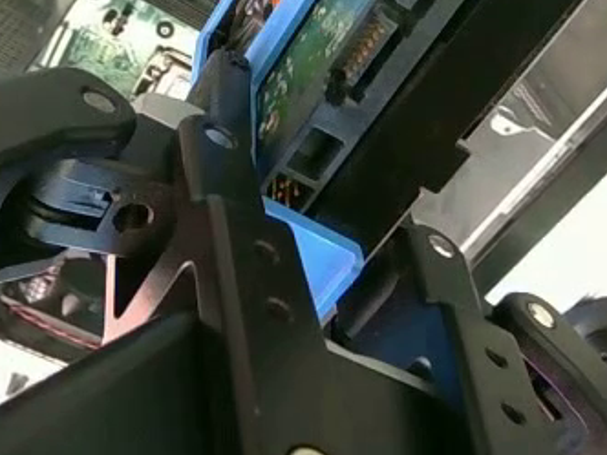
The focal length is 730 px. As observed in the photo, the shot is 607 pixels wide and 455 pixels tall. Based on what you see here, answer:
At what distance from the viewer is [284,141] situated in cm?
13.0

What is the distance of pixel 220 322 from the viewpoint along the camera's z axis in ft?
0.262

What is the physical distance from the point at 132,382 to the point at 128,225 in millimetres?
45

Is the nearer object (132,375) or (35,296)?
(132,375)

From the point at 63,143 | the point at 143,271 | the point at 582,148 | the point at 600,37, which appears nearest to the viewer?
the point at 63,143

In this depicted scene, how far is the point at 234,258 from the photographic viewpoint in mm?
88

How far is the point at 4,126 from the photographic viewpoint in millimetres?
91

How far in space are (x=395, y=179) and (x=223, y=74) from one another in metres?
0.043

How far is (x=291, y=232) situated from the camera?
0.099 meters

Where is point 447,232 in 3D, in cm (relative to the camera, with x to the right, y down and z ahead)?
(8.4, 0.3, 43.8)

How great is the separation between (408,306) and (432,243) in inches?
0.65

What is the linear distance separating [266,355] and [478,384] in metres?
0.032

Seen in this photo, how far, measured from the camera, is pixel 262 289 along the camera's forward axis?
0.280 ft

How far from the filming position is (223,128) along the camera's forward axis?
0.122 metres

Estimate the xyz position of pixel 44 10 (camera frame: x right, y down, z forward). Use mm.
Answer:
(-153, -129, 408)

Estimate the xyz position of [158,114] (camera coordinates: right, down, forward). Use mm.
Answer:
(-26, -20, 124)

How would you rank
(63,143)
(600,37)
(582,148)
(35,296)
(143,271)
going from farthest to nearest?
(35,296)
(600,37)
(582,148)
(143,271)
(63,143)

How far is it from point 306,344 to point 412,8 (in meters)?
0.062

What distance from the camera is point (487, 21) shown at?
11.6 cm

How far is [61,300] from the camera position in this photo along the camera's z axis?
426 mm

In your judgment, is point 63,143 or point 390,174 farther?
point 390,174

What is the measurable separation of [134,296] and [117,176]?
0.066 feet

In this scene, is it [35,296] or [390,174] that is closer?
[390,174]
